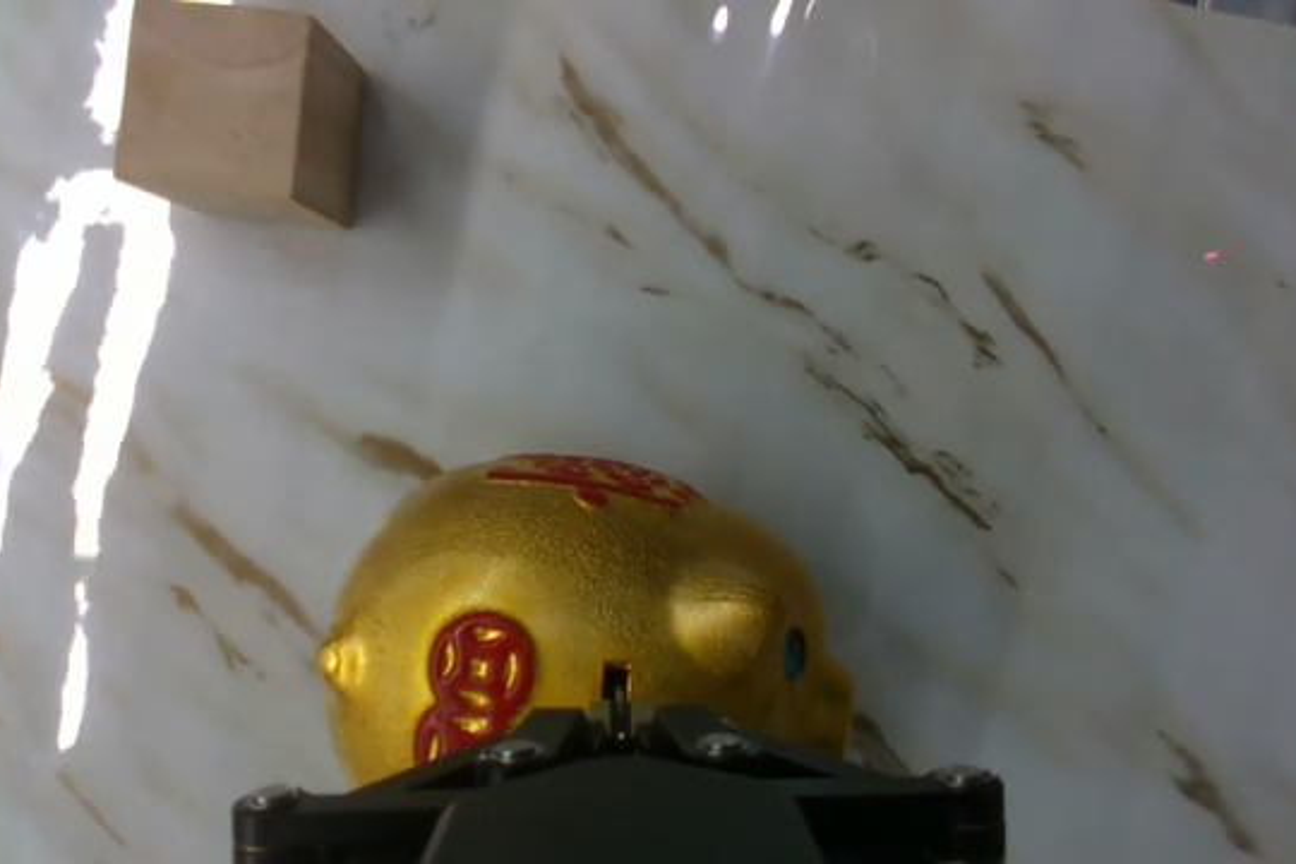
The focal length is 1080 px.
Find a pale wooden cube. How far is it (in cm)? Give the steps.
Pixel: (243, 82)
Endpoints: (125, 99), (359, 124)
Apparent size = √((359 − 125)² + (124 − 99)²) = 235 px
True size ≈ 7.7 cm
Depth = focal length × true size ÷ apparent size = 1080 × 7.7 ÷ 235 = 35.4 cm
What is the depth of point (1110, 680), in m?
0.390
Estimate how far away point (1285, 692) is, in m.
0.387
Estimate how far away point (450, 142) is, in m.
0.401
